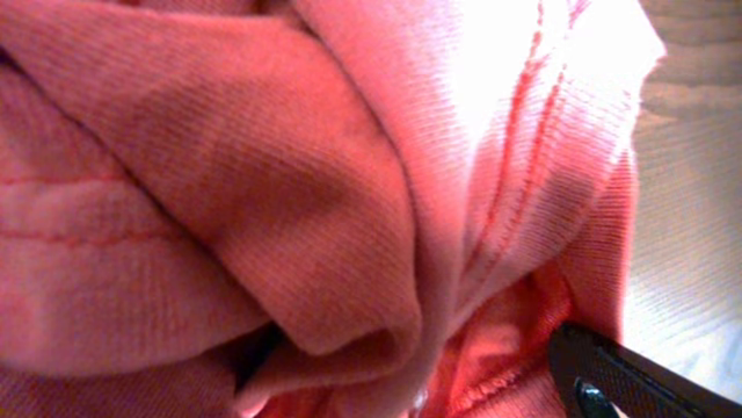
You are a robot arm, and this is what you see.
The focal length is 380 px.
Input: Euclidean distance, fingertips → the cloth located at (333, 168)? A rough figure will do.
Output: 55 mm
